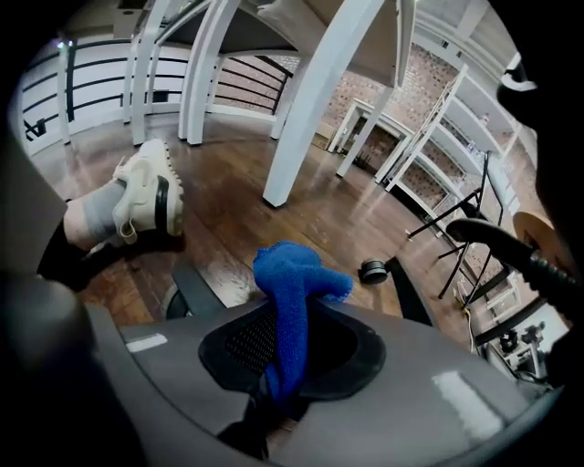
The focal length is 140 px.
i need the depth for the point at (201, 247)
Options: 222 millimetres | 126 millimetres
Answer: 222 millimetres
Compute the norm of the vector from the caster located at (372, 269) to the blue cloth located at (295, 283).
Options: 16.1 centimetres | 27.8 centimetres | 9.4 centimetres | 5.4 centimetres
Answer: 27.8 centimetres
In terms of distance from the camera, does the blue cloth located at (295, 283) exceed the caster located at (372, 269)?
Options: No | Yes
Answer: No
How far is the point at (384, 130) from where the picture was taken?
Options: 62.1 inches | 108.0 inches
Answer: 62.1 inches
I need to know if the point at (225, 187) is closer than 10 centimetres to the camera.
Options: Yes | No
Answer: No
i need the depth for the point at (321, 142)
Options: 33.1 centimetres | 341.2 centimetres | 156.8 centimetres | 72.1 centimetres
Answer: 156.8 centimetres
